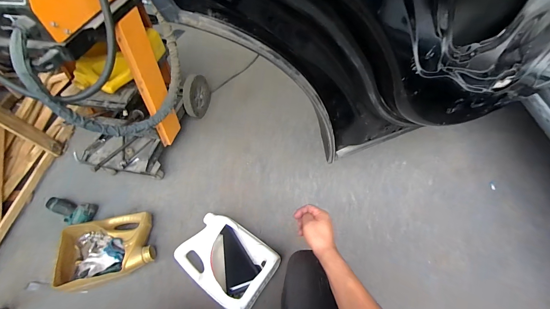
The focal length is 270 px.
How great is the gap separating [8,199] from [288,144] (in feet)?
3.770

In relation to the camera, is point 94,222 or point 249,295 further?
point 94,222

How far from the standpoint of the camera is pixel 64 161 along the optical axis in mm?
1199

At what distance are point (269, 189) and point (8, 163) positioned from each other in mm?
1094

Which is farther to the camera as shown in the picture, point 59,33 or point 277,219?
point 277,219

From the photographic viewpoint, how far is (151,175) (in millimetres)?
1067

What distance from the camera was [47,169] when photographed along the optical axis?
1.186 m

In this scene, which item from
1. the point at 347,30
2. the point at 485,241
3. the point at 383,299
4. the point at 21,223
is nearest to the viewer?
the point at 347,30

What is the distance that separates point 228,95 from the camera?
4.458 ft

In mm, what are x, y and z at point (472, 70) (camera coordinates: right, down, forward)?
(344, -146, 474)

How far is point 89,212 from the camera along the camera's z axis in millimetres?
1024

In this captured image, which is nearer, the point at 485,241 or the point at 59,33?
the point at 59,33

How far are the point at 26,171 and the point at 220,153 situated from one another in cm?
85.1

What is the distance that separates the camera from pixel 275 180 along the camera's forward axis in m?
1.090

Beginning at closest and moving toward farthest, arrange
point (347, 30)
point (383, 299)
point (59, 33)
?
point (347, 30) → point (59, 33) → point (383, 299)

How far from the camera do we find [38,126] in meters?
1.272

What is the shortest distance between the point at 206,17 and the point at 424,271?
955mm

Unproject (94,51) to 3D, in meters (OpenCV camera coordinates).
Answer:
(-0.601, -0.344, 0.882)

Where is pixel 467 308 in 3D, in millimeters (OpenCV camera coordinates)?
(562, 450, 805)

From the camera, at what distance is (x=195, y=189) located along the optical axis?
1.068 m

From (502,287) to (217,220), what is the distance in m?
0.911

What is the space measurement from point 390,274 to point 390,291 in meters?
0.050

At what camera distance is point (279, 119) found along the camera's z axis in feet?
4.181
